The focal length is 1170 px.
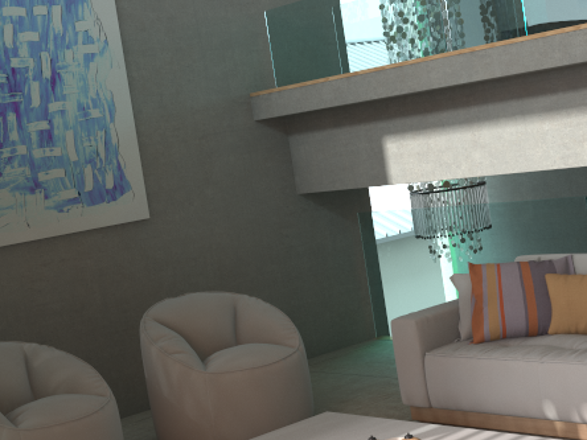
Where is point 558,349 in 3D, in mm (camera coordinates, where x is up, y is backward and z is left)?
(-627, -5646, -1285)

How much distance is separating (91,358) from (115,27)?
7.01ft

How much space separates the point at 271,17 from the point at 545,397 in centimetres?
385

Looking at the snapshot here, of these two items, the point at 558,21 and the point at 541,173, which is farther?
the point at 541,173

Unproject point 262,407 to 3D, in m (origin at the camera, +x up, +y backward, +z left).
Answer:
(-1.00, -6.26, 0.17)

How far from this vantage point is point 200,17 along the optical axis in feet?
26.4

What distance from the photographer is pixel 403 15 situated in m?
7.33

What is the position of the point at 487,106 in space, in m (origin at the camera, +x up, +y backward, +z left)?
(0.69, -7.05, -1.17)

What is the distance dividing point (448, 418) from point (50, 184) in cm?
287

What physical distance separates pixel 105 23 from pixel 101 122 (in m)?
0.64

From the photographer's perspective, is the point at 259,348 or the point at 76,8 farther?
the point at 76,8

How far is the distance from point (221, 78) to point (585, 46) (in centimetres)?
288

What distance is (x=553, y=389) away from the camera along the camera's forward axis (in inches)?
215

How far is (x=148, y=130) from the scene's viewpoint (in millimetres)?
7742

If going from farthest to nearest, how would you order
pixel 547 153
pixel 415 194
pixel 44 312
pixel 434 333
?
pixel 415 194 → pixel 44 312 → pixel 547 153 → pixel 434 333

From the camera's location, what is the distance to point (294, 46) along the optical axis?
8.18m

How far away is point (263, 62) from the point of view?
8390 mm

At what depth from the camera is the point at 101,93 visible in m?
7.49

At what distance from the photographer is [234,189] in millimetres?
8175

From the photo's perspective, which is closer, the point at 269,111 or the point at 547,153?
the point at 547,153

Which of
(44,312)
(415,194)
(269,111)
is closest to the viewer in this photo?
(44,312)

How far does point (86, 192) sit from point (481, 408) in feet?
9.69

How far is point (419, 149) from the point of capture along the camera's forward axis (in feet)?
24.7
